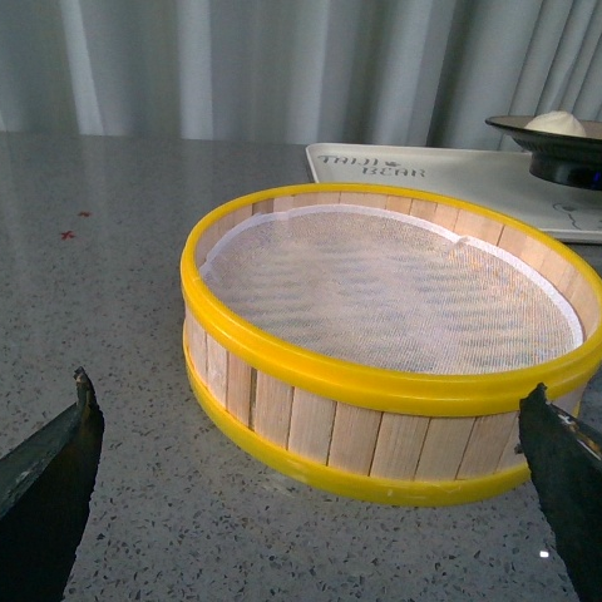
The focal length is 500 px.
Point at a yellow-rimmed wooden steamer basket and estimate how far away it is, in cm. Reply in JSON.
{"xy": [371, 433], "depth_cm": 19.0}
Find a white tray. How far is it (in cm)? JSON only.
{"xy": [489, 178], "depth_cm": 62.9}
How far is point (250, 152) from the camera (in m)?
0.69
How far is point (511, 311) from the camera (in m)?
0.29
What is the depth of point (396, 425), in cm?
18.6
